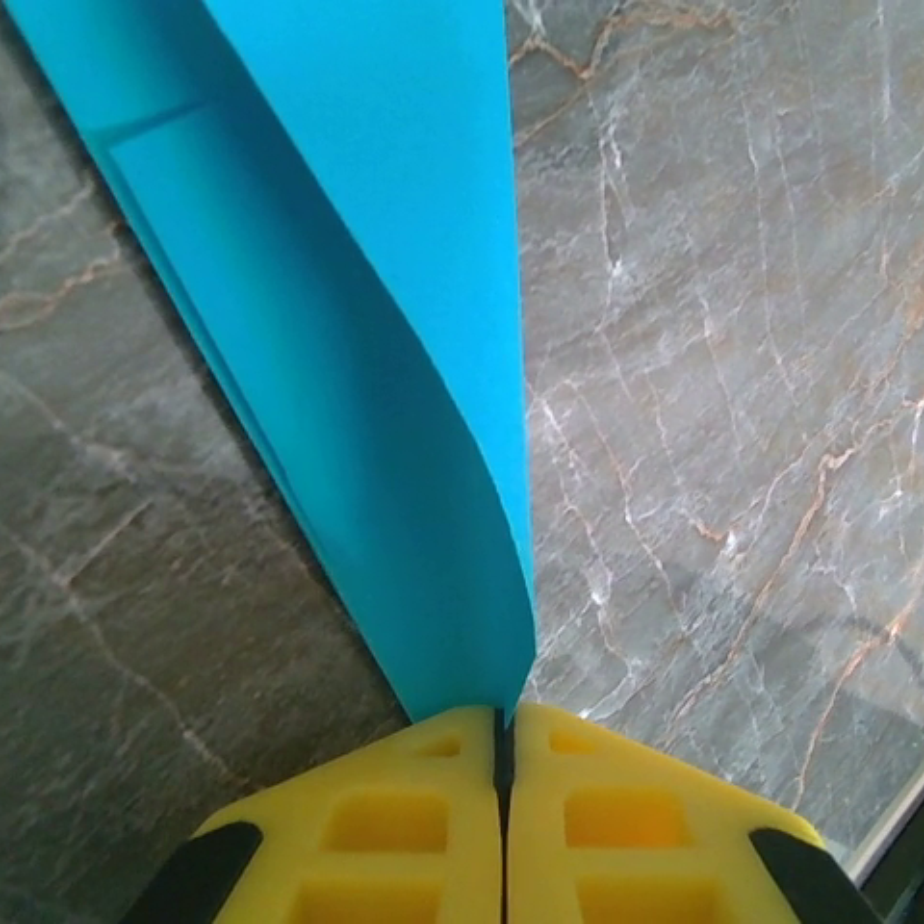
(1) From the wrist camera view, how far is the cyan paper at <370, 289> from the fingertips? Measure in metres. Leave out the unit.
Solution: 0.058
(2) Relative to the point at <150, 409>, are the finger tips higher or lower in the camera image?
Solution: lower
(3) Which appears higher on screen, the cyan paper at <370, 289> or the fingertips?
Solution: the cyan paper at <370, 289>
